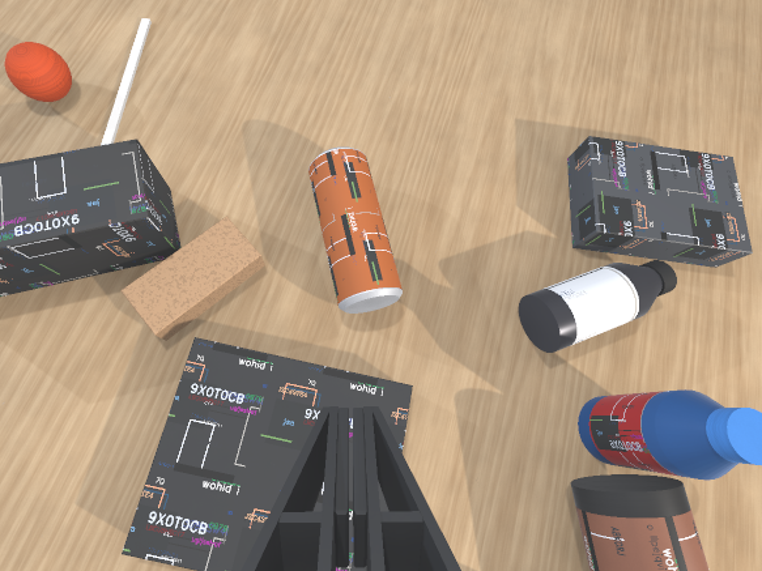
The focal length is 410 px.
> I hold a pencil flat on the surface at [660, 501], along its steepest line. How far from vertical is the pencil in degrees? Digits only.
87
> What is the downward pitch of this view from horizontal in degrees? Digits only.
70
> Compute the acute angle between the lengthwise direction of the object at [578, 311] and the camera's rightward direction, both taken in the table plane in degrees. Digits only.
22
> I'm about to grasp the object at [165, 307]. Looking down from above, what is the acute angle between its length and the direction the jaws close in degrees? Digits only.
42
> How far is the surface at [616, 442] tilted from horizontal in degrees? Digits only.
90
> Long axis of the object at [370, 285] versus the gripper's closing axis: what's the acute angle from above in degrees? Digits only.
77
